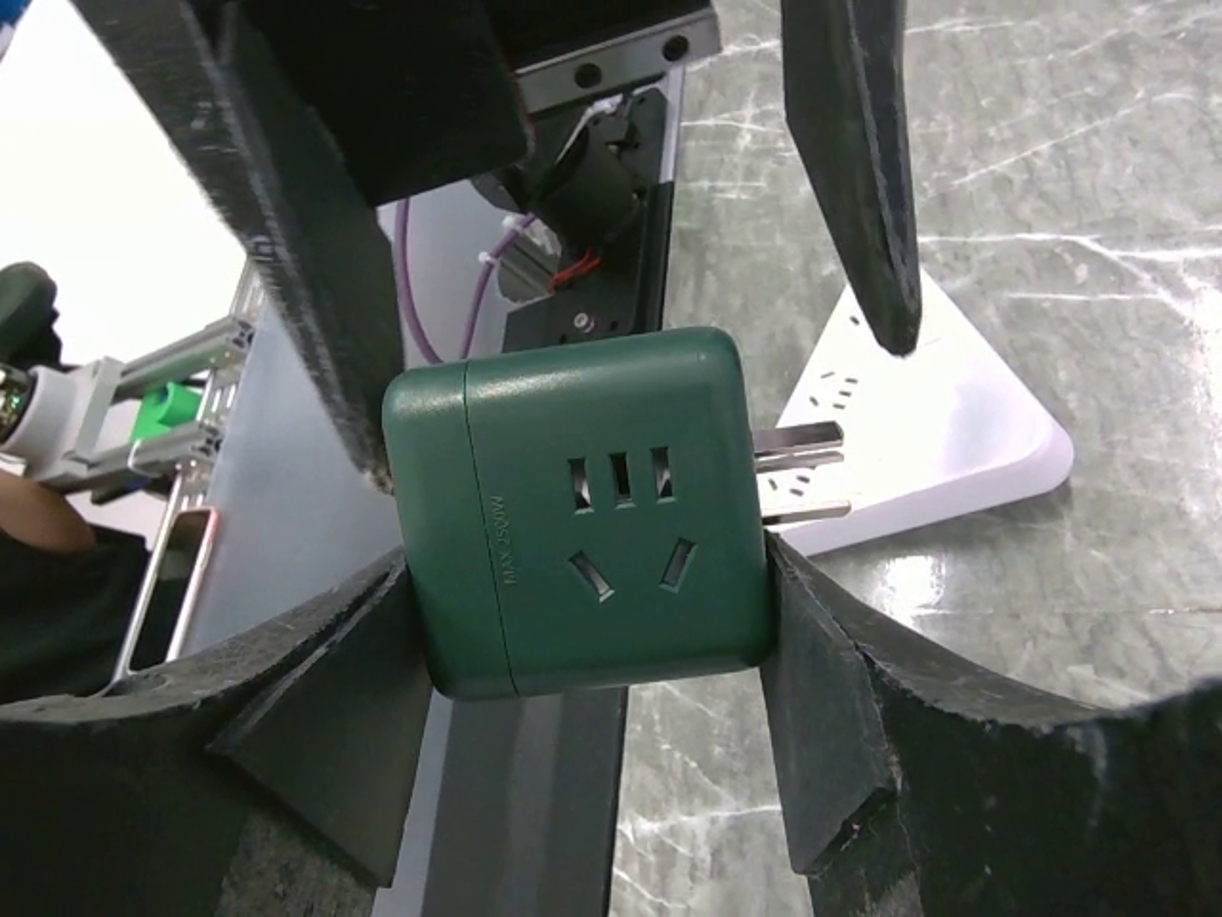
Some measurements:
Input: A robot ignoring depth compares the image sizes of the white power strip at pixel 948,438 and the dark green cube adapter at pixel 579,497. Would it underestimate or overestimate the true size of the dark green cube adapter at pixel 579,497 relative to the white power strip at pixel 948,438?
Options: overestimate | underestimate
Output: overestimate
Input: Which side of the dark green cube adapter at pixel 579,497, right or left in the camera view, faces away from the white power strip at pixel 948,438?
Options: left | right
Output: left
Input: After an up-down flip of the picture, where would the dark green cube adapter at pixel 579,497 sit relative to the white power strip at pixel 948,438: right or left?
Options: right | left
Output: left
